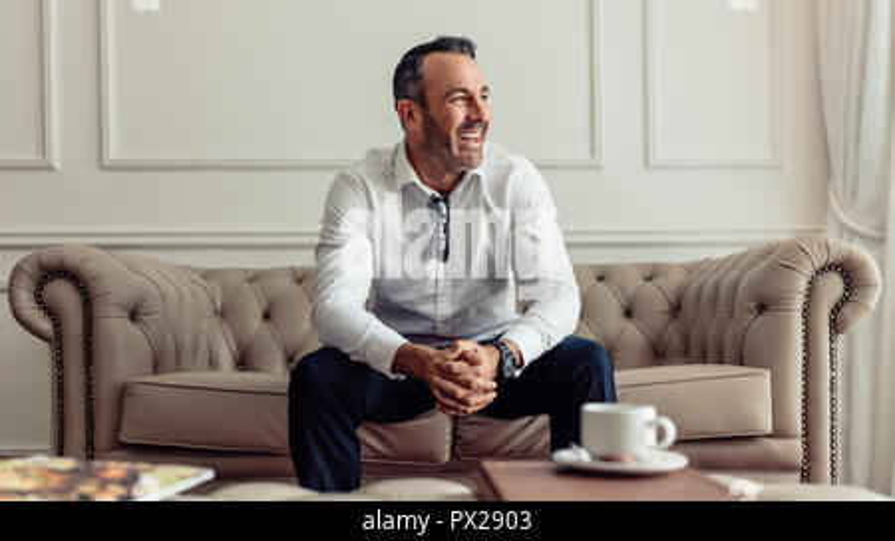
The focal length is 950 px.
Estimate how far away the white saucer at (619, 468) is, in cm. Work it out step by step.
Endpoints: (552, 460), (688, 464)
Physical size ≈ 13.8 cm
Size in pixels = √((688 − 552)² + (464 − 460)²) = 136 px
Distance = focal length × physical size ÷ size in pixels = 950 × 13.8 ÷ 136 = 96.4 cm
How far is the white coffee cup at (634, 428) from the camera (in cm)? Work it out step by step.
Endpoints: (580, 431), (676, 431)
Physical size ≈ 10.0 cm
Size in pixels = 676 − 580 = 96 px
Distance = focal length × physical size ÷ size in pixels = 950 × 10.0 ÷ 96 = 99.0 cm
